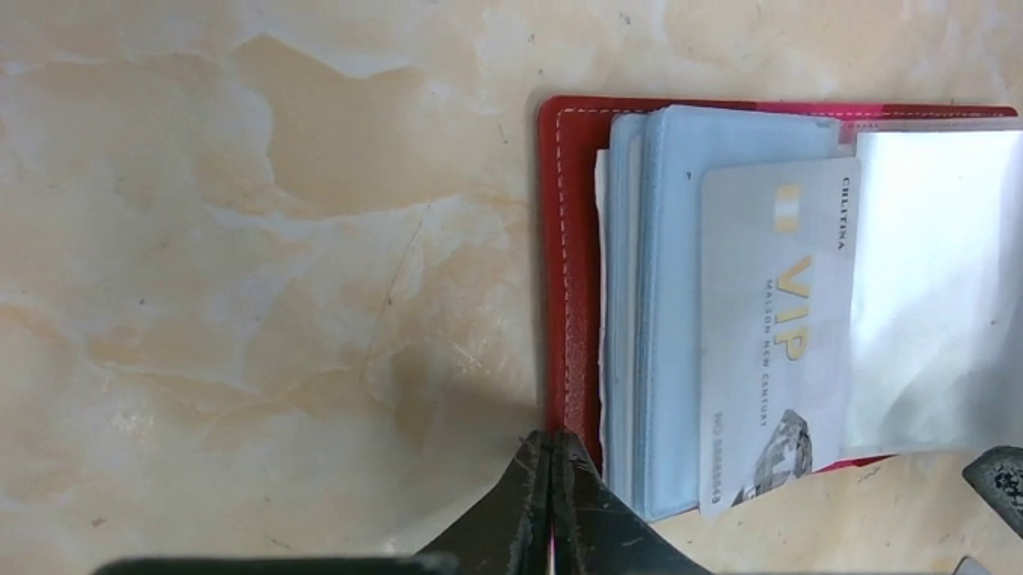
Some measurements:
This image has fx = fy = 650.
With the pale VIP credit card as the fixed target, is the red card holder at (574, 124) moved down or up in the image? Down.
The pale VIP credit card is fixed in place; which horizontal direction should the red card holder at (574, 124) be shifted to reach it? Right.
